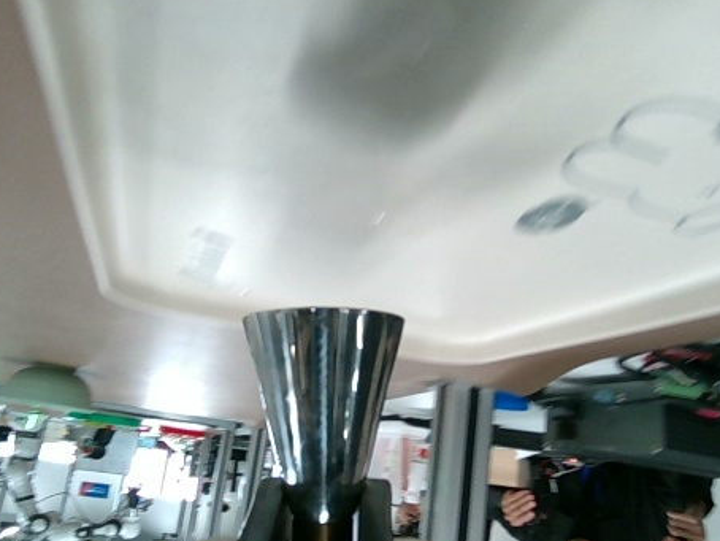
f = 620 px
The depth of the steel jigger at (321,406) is 13.7 centimetres.
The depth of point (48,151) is 19.6 centimetres.
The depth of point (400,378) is 47.1 centimetres.
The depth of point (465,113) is 14.6 centimetres.
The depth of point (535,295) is 27.7 centimetres.
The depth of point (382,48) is 12.8 centimetres.
